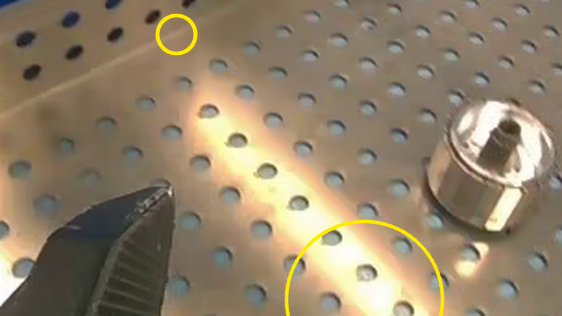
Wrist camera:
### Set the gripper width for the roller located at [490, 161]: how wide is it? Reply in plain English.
I'd estimate 3.4 centimetres.

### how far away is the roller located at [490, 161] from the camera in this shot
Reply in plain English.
Maybe 22.4 centimetres.

